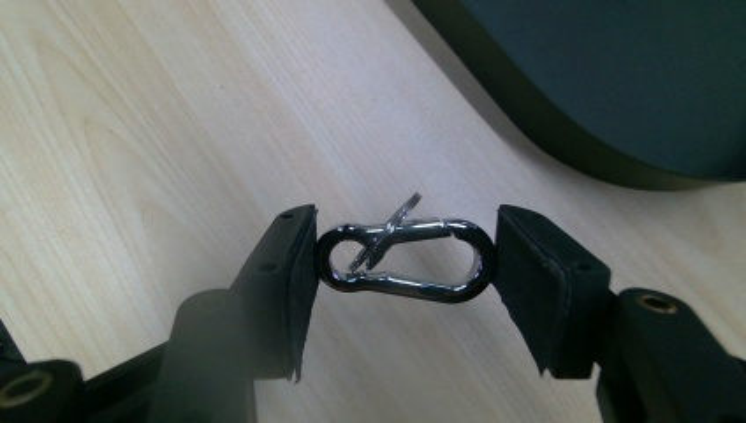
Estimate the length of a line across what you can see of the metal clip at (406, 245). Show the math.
Physical size ≈ 4.2 cm
Opposite edges: (322, 236), (496, 256)
Size in the image = √((496 − 322)² + (256 − 236)²) = 175 px
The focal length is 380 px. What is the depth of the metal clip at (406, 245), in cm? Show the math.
Distance = focal length × physical size ÷ size in the image = 380 × 4.2 ÷ 175 = 9.1 cm
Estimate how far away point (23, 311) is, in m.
0.15
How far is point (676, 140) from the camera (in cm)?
14.6
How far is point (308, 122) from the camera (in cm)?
15.3
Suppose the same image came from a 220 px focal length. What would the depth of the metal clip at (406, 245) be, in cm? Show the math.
Distance = focal length × physical size ÷ size in the image = 220 × 4.2 ÷ 175 = 5.3 cm
